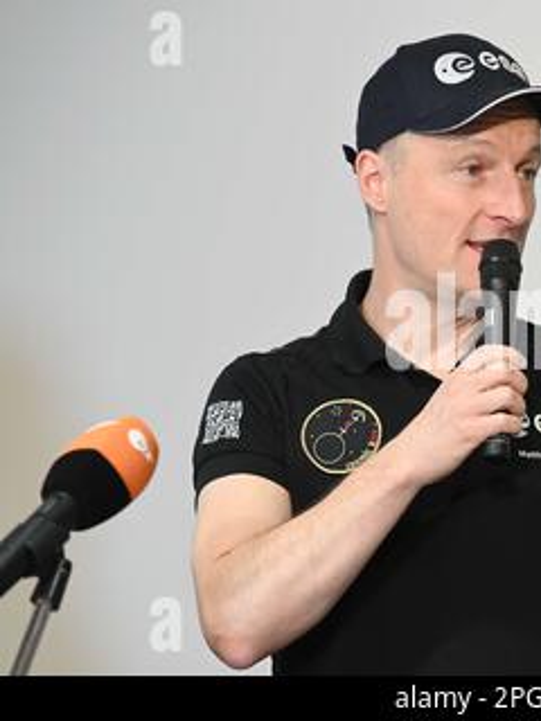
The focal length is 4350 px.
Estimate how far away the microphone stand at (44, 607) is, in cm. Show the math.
Endpoints: (61, 553), (20, 675)
Actual span ~ 10.5 cm
Span in the image = sqrt((61 - 20)**2 + (675 - 553)**2) = 129 px
Depth = focal length * actual span / span in the image = 4350 * 10.5 / 129 = 354.1 cm
